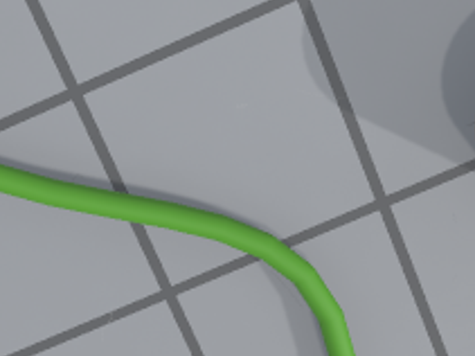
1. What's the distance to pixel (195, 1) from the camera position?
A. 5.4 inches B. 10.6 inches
B. 10.6 inches
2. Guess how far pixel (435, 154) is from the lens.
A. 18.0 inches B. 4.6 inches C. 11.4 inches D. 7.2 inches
C. 11.4 inches
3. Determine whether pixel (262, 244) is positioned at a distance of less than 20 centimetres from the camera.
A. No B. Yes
A. No
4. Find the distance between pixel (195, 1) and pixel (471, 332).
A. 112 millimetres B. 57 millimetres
A. 112 millimetres
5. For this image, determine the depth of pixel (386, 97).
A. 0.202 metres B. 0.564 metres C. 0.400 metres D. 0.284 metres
D. 0.284 metres
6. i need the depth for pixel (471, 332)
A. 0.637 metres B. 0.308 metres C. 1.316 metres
B. 0.308 metres
